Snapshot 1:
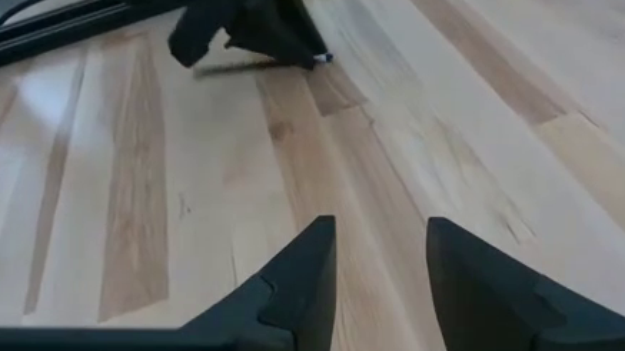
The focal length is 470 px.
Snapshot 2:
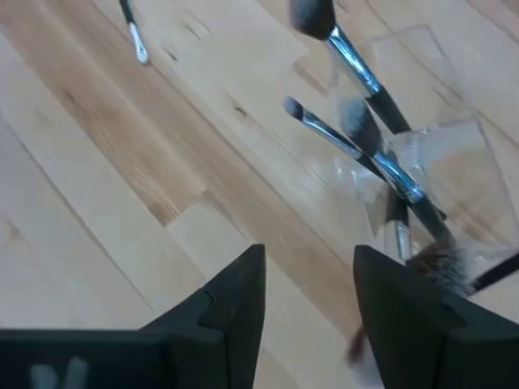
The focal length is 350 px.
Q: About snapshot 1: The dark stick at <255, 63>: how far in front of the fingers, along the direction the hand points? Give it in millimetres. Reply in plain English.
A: Approx. 346 millimeters.
